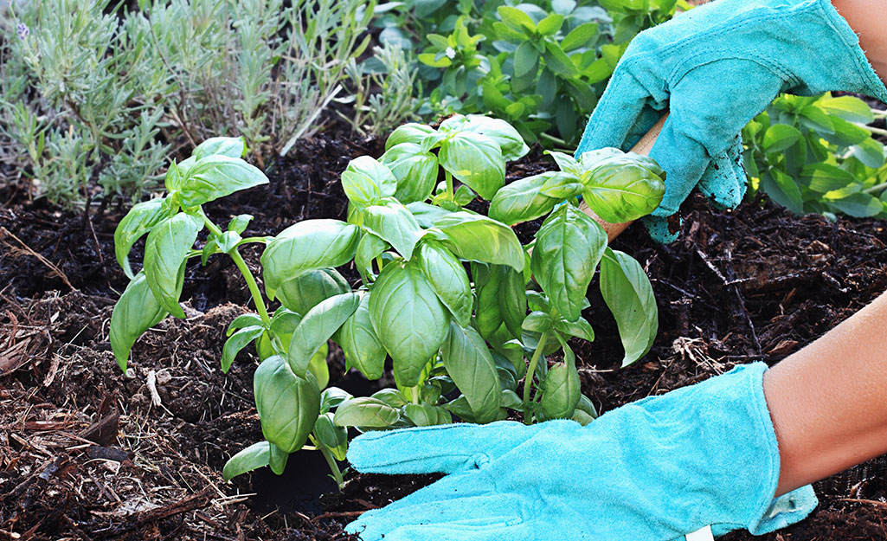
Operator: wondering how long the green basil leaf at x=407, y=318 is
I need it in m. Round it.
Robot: 0.06
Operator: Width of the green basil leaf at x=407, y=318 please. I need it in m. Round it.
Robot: 0.04
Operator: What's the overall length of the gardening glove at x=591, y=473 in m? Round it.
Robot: 0.25
